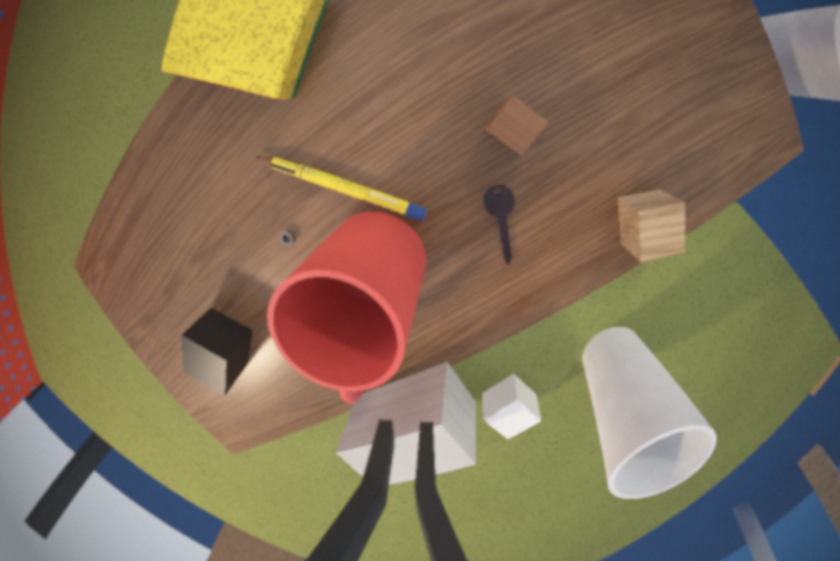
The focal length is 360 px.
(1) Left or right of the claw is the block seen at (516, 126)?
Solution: right
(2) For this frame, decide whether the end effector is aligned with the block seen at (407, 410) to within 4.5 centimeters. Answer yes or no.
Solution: no
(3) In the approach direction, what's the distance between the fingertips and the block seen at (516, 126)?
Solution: 10 centimeters
